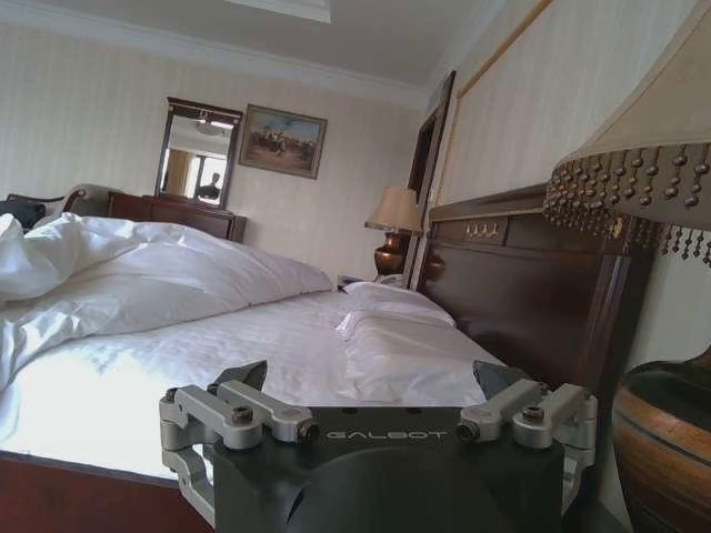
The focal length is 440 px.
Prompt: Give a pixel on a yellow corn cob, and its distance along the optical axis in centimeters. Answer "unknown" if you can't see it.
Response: unknown

